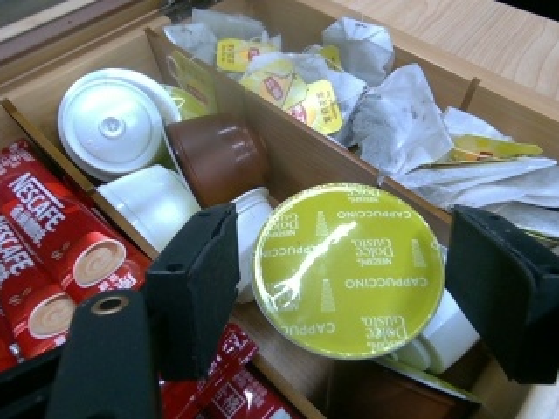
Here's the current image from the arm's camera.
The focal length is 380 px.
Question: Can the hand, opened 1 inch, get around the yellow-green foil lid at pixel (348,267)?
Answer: No

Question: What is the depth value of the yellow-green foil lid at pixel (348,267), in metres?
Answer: Looks like 0.091 metres.

